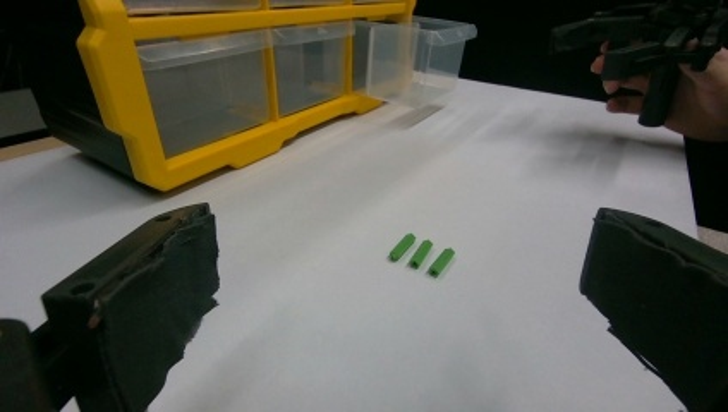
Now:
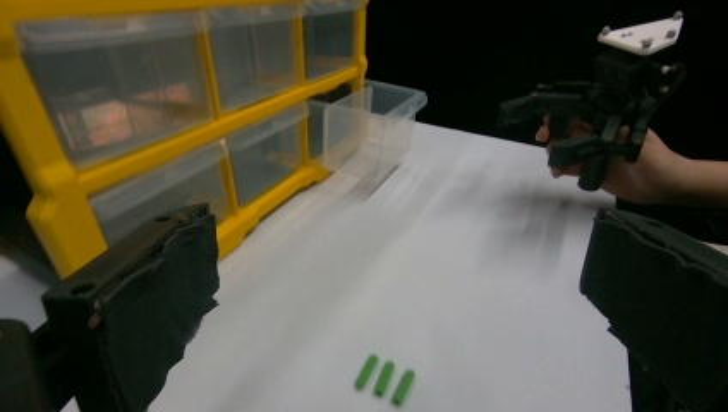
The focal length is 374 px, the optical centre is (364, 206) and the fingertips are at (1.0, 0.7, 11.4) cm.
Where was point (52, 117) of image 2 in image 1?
out of view
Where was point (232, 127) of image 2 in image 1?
[278, 22]
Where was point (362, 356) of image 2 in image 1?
[395, 238]
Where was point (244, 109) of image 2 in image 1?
[291, 8]
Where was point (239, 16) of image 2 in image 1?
out of view
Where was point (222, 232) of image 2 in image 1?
[260, 132]
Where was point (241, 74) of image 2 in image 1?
out of view
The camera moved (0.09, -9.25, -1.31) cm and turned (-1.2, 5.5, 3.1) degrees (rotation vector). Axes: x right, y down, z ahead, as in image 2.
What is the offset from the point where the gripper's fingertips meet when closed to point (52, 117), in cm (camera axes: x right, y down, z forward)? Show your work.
In image 1: out of view, so can't triangulate
Estimated depth ~ 20.5 cm
Right of the camera ~ -17.3 cm
Down from the camera ~ -4.9 cm
From the fingertips = (right, down, depth) - fingertips = (-17.3, -4.9, 20.5) - (1.0, 0.7, 11.4) = (-18.3, -5.6, 9.1) cm
Between the fingers? no
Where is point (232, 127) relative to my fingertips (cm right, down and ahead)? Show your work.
In image 1: (278, 22)
Lens distortion: small
Without the rotation = (278, 22) rotated by (1.2, -5.5, -3.1) degrees = (228, 13)
Shift in y = 13 - 127 = -114 px
Pixels from centre = 13 - 206 = -193 px
Depth = (focal length * move down - pixels from centre * move ahead) / shift = (374 * (-9.25) - (-193) * (-1.31)) / (-114) = (-3459.5 - 252.83) / (-114) = -3712.33 / (-114) = 32.6 cm
Right of the camera = (x - centre x) * depth / focal length = (232 - 364) * 32.6 / 374 = -11.5 cm
Down from the camera = (y - centre y) * depth / focal length = (127 - 206) * 32.6 / 374 = -6.9 cm
From the fingertips = (right, down, depth) - fingertips = (-11.5, -6.9, 32.6) - (1.0, 0.7, 11.4) = (-12.5, -7.6, 21.2) cm
Between the fingers? no
